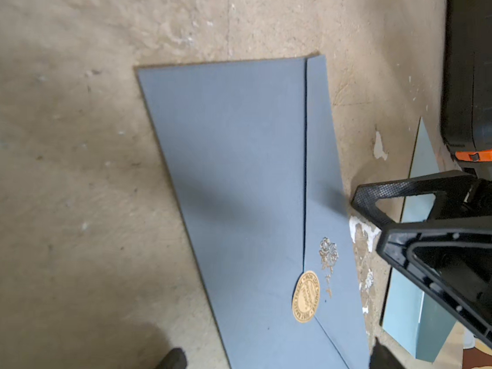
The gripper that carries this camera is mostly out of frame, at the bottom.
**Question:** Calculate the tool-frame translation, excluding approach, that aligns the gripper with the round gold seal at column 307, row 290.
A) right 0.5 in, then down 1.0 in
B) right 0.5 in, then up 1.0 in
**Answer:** A) right 0.5 in, then down 1.0 in

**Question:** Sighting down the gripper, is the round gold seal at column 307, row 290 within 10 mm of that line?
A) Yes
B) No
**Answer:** B) No

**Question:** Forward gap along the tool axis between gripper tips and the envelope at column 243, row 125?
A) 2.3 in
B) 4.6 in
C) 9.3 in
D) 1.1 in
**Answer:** A) 2.3 in

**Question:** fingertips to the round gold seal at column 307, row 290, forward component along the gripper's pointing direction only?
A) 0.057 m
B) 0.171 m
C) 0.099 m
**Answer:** A) 0.057 m

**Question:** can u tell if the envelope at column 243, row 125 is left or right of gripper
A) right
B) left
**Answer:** B) left

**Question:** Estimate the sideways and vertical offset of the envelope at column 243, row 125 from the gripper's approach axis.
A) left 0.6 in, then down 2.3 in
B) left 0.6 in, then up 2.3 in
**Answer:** B) left 0.6 in, then up 2.3 in

